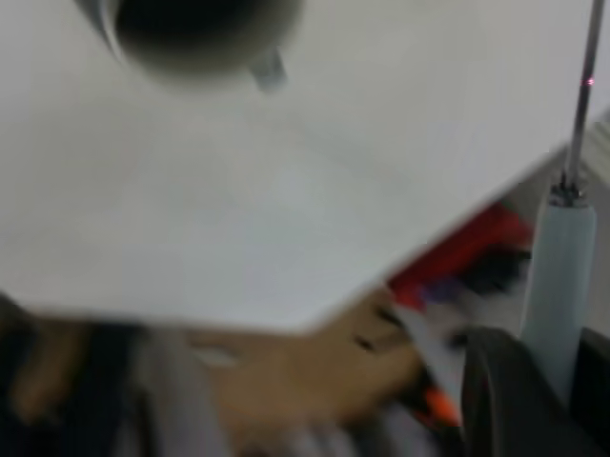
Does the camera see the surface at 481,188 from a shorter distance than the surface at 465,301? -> yes
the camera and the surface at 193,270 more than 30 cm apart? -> yes
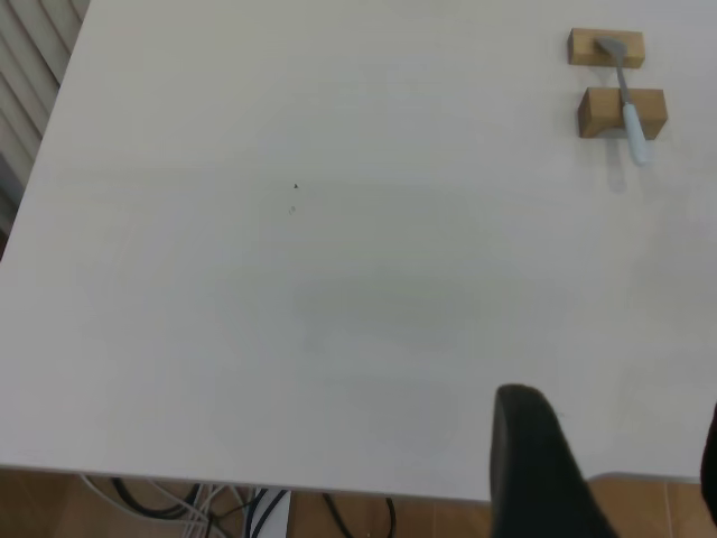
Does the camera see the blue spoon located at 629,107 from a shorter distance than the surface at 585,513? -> no
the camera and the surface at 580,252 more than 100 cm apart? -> no
